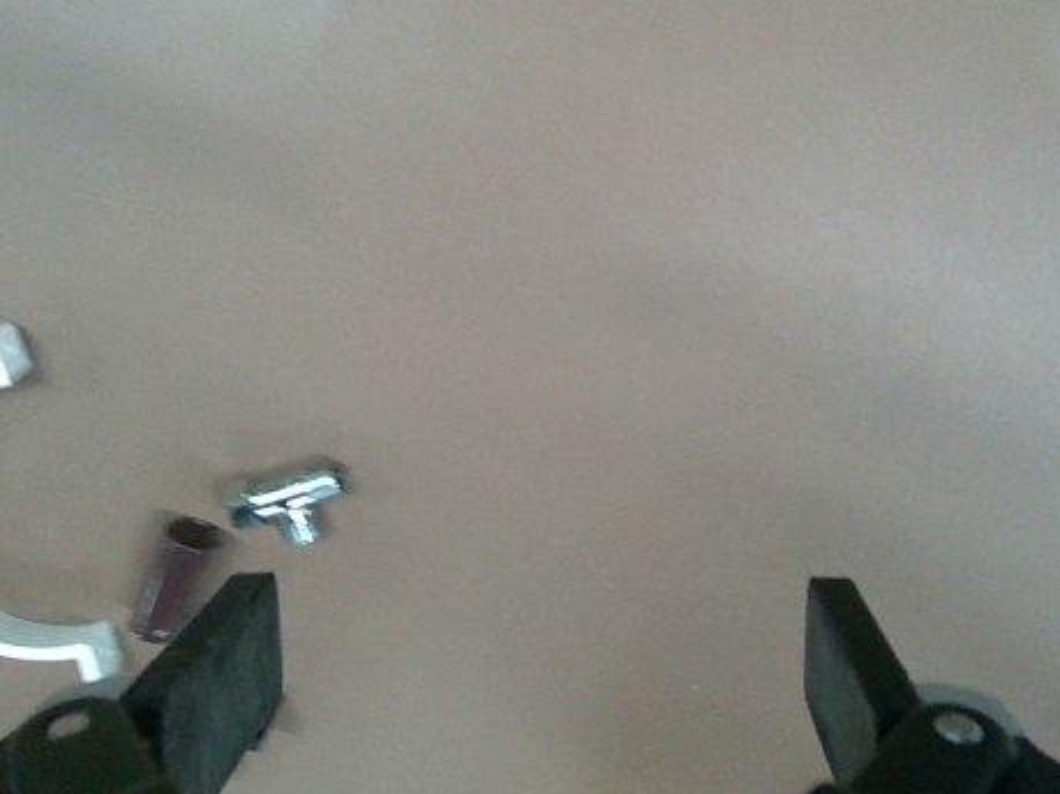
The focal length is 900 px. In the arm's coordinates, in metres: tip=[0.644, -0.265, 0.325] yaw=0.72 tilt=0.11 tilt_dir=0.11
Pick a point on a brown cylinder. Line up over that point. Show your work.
Brown cylinder: at (174, 573)
Spot straight below the gripper: (525, 314)
Error right in the picture: about -0.190 m
Error up in the picture: about -0.130 m
Picture right, in the arm's axes = (cos(yaw), sin(yaw)) = (cos(0.72), sin(0.72)) = (0.752, 0.659)
Picture up, in the arm's axes = (-sin(yaw), cos(yaw)) = (-0.659, 0.752)
Move = error right * picture right + error up * picture up = -0.190 * (0.752, 0.659) + (-0.130) * (-0.659, 0.752) = (-0.057, -0.223) m
Target = tip + move = (0.644, -0.265) + (-0.057, -0.223) = (0.587, -0.488) m
Length of the move = sqrt((-0.057)^2 + (-0.223)^2) = 0.230 m
Lined up before moving (within 0.02 m)? 0.230 >= 0.02, so no
